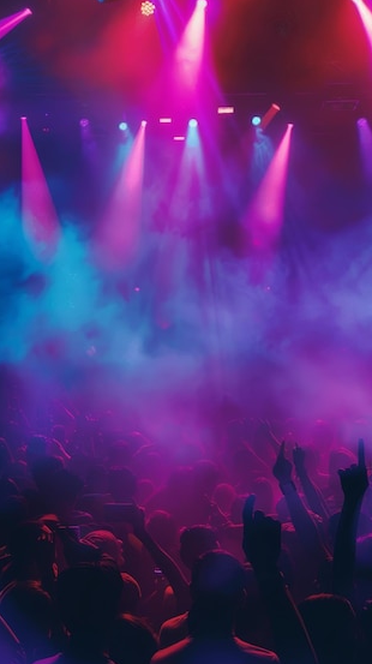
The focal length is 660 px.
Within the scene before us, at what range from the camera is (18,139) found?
10562 millimetres

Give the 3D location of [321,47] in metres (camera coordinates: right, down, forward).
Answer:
(1.55, -3.26, 7.59)

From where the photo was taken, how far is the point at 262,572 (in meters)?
1.96

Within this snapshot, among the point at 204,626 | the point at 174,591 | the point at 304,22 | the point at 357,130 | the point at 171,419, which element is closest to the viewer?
the point at 204,626

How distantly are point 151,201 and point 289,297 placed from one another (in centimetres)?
324

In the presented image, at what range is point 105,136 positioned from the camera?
1032cm

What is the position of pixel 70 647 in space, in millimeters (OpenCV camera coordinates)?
(-359, 979, 2044)

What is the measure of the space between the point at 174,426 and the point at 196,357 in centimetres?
215

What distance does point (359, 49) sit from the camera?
25.2 ft

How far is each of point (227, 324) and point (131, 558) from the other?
964 cm

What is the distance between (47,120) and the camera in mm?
9577

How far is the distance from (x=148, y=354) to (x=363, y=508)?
933cm

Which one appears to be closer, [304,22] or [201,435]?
[304,22]

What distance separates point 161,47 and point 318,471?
5.19 m

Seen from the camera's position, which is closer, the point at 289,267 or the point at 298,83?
the point at 298,83

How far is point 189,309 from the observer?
1319 centimetres

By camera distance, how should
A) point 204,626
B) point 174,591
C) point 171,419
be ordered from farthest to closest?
point 171,419 → point 174,591 → point 204,626

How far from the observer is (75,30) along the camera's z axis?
7.58 metres

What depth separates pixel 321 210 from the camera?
38.6ft

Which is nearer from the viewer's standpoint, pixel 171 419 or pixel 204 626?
pixel 204 626

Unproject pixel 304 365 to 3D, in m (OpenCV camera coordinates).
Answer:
(2.31, 0.66, 12.93)

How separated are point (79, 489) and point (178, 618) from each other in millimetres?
1681

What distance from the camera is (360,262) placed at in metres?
12.6
